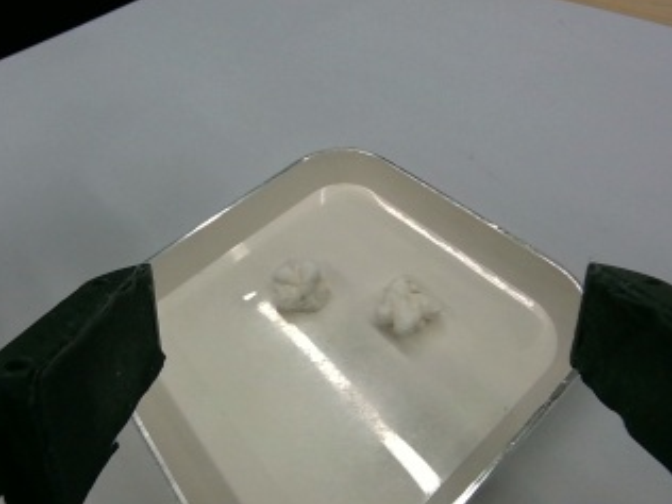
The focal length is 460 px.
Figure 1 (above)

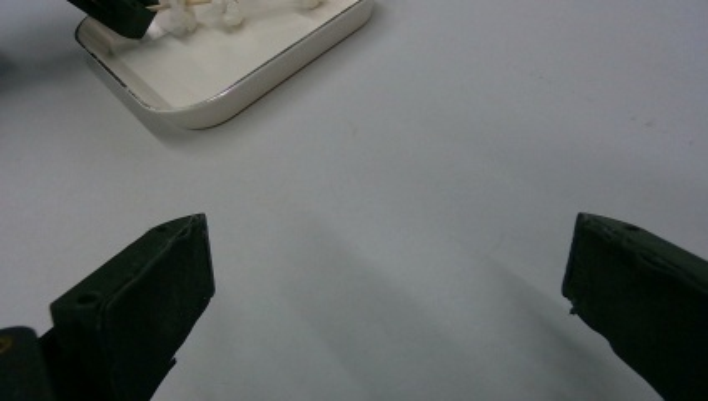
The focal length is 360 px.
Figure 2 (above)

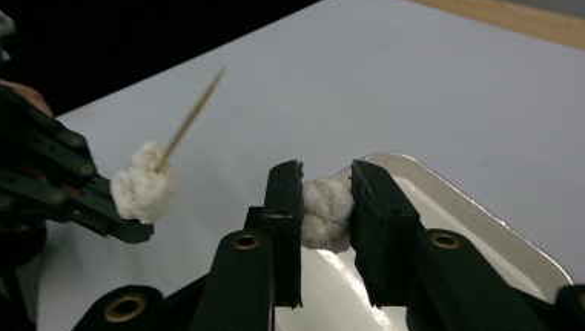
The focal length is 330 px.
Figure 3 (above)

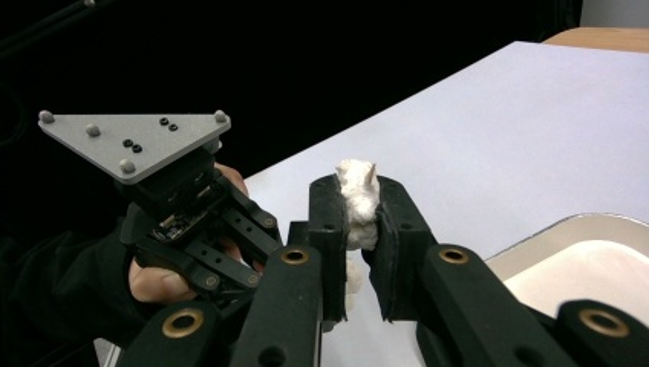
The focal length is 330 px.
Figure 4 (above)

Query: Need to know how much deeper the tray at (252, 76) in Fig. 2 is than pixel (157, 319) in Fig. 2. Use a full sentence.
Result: The front-to-back separation from pixel (157, 319) in Fig. 2 back to the tray at (252, 76) in Fig. 2 is 0.099 metres.
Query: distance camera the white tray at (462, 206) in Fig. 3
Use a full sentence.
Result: The distance from the camera to the white tray at (462, 206) in Fig. 3 is 0.207 metres.
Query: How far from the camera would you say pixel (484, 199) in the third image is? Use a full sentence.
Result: The photo places pixel (484, 199) in the third image at a depth of 0.222 metres.
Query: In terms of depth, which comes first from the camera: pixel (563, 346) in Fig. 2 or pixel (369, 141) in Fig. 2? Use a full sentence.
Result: Of pixel (563, 346) in Fig. 2 and pixel (369, 141) in Fig. 2, the camera is closer to pixel (563, 346) in Fig. 2.
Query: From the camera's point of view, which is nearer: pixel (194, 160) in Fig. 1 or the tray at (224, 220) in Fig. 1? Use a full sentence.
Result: From the camera's viewpoint, the closer of pixel (194, 160) in Fig. 1 and the tray at (224, 220) in Fig. 1 is the tray at (224, 220) in Fig. 1.
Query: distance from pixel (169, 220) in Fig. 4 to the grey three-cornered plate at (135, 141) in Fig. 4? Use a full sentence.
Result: From pixel (169, 220) in Fig. 4 to the grey three-cornered plate at (135, 141) in Fig. 4 it is 0.052 metres.
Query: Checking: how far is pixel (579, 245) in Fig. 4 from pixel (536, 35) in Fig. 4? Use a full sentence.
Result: As the crow flies, pixel (579, 245) in Fig. 4 to pixel (536, 35) in Fig. 4 is 0.929 metres.
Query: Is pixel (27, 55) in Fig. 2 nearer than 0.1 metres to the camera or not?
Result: No
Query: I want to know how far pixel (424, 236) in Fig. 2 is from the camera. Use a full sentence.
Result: Pixel (424, 236) in Fig. 2 lies at roughly 0.127 metres from the camera.
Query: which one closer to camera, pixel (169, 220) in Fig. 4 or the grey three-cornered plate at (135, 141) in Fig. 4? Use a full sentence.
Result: Of pixel (169, 220) in Fig. 4 and the grey three-cornered plate at (135, 141) in Fig. 4, the lower depth value goes to the grey three-cornered plate at (135, 141) in Fig. 4.
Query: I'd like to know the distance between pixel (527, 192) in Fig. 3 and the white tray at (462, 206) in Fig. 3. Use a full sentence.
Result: The distance separating pixel (527, 192) in Fig. 3 and the white tray at (462, 206) in Fig. 3 is roughly 0.051 metres.
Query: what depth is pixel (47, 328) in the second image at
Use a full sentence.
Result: Pixel (47, 328) in the second image lies at roughly 0.115 metres from the camera.
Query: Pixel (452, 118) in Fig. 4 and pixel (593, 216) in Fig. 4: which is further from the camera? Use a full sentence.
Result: Between pixel (452, 118) in Fig. 4 and pixel (593, 216) in Fig. 4, the more distant from the lens is pixel (452, 118) in Fig. 4.
